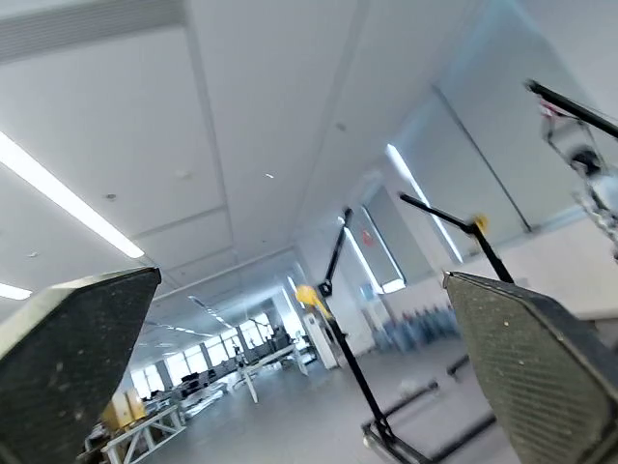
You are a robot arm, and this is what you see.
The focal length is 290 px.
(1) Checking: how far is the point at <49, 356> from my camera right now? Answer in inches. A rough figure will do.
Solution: 2 in.
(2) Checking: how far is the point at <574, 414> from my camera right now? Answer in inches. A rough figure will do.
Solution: 2 in.
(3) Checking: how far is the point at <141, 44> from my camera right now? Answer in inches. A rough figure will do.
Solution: 57 in.
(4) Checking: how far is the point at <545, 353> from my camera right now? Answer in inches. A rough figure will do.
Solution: 2 in.
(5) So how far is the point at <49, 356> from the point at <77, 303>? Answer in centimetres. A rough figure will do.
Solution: 1 cm.
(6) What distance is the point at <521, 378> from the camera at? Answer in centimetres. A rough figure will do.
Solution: 6 cm.
